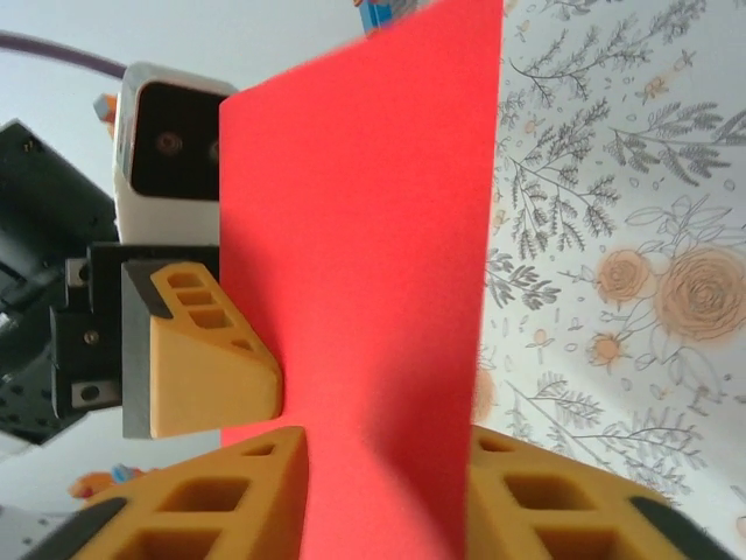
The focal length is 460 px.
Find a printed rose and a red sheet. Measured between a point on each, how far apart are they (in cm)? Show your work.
Printed rose: at (701, 300), depth ≈ 19.5 cm
Red sheet: at (356, 156), depth ≈ 10.0 cm
Difference in the image plane ≈ 14.8 cm
Depth difference = 19.5 − 10.0 = 9.5 cm
Distance = √(difference in the image plane² + depth difference²) = √(14.8² + 9.5²) = 17.6 cm
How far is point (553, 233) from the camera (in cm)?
28.6
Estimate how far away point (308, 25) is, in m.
0.62
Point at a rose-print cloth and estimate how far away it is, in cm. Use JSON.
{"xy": [612, 368], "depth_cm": 23.0}
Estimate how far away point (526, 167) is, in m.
0.32
